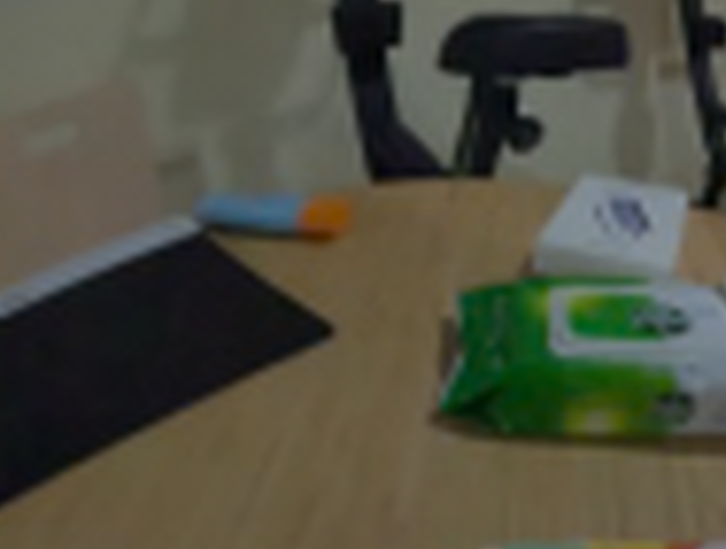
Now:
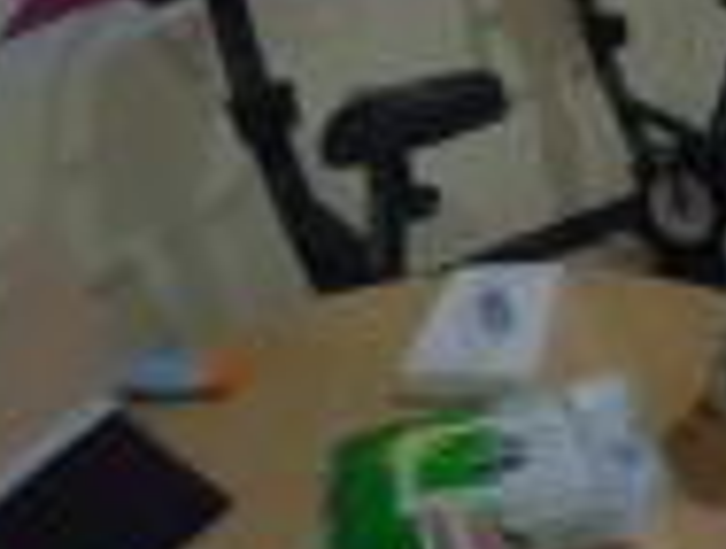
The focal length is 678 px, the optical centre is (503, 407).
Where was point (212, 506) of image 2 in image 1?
[309, 331]
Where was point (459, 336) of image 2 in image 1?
[596, 225]
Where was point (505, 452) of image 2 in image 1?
[668, 319]
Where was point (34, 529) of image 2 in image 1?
[84, 327]
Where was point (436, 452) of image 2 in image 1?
[592, 307]
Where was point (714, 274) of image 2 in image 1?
out of view
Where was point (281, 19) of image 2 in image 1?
out of view
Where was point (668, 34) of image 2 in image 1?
out of view
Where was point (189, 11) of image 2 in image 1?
out of view
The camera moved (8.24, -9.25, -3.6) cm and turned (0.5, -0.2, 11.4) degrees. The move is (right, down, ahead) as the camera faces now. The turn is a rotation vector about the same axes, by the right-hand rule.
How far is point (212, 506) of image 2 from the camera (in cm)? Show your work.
Match in image 1: (309, 331)
Lens distortion: too large to triangulate
Depth ≈ 46.3 cm
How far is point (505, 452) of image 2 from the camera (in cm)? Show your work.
Match in image 1: (668, 319)
Lens distortion: small
Without the rotation = (668, 319) rotated by (-0.5, 0.2, -11.4) degrees = (650, 294)
Parallax in y = 294 - 452 = -158 px
Pixels from centre = 294 - 407 = -113 px
Depth = (focal length * move down - pixels from centre * move ahead) / parallax = (678 * (-9.25) - (-113) * (-3.6)) / (-158) = (-6271.5 - 406.8) / (-158) = -6678.3 / (-158) = 42.3 cm
